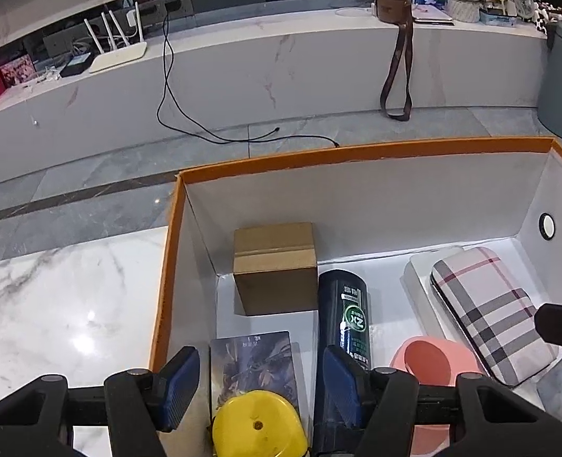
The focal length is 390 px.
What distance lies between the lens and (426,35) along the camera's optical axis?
3.504 ft

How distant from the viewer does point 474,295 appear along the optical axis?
235mm

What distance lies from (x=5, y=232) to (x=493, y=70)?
5.705ft

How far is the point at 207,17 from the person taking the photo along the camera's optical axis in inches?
48.41

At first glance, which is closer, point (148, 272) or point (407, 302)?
point (407, 302)

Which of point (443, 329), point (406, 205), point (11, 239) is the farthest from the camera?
point (11, 239)

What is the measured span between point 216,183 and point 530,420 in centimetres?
23.0

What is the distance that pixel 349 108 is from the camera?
1.252m

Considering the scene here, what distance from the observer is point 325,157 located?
0.255 m

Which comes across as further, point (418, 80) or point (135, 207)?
point (418, 80)

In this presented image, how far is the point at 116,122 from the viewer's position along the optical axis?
1.198 meters

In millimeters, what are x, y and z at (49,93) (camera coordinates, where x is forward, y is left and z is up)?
(1078, 747, 461)

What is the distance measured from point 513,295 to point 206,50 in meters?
1.082

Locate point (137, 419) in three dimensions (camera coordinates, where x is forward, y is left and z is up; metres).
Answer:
(0.072, 0.030, -0.040)

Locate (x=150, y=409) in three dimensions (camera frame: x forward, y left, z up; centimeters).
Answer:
(8.9, 3.3, -4.6)

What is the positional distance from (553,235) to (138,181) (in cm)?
109.3

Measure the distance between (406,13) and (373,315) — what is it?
109.6 centimetres

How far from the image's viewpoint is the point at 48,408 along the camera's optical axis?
6.9 cm

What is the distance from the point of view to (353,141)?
1154mm

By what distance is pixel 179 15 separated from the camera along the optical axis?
3.851 feet

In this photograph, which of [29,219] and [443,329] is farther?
[29,219]

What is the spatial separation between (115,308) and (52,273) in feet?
0.335

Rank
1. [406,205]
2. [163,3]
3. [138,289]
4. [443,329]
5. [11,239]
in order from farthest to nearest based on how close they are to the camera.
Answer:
[163,3]
[11,239]
[138,289]
[406,205]
[443,329]
